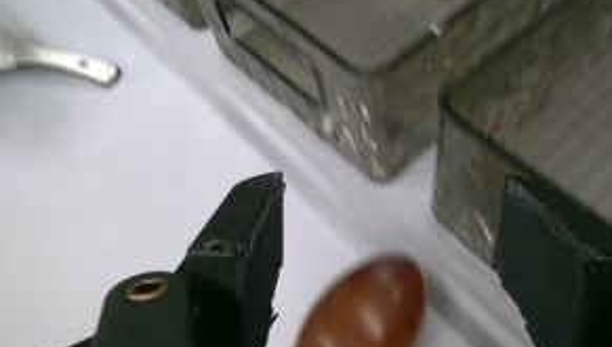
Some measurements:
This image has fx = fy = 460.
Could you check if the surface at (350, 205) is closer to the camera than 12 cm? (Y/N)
N
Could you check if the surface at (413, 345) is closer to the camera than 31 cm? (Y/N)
Y
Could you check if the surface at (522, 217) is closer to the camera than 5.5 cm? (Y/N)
N
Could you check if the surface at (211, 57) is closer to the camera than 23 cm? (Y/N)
N
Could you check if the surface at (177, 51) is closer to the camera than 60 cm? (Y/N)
Y
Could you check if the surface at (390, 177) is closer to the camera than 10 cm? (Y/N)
N
